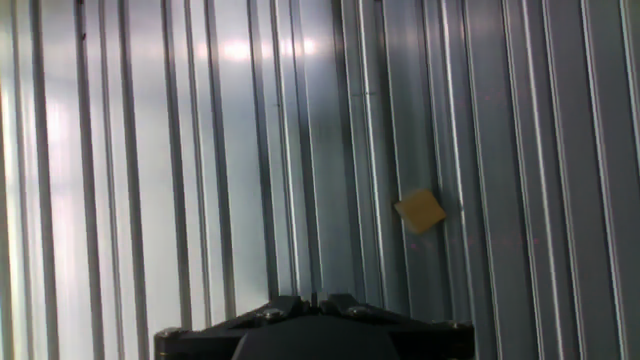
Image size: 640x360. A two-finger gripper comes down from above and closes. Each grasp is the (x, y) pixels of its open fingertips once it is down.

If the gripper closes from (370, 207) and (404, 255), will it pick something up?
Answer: No

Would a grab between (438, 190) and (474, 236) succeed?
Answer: No

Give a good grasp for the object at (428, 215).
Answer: [[392, 226], [441, 193]]

